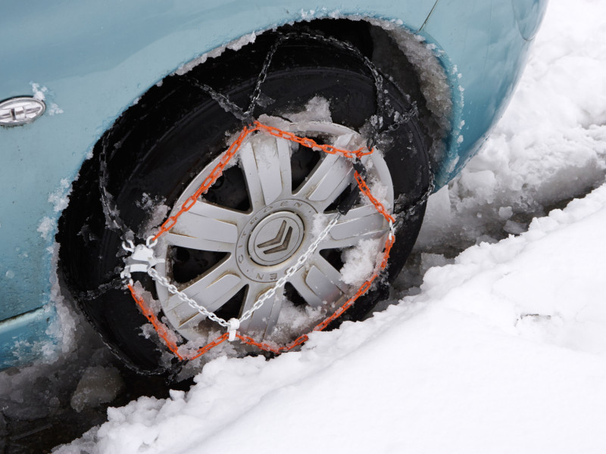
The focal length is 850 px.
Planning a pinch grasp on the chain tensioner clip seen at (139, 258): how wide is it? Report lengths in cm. I'd say 6 cm.
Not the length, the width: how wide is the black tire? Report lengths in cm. Roughly 54 cm.
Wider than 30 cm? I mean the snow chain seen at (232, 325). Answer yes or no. yes
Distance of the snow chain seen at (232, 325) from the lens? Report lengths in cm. 134 cm, roughly.
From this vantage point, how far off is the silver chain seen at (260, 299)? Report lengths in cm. The depth is 136 cm.
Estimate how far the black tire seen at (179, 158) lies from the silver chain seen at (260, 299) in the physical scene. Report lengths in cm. Somewhere around 29 cm.
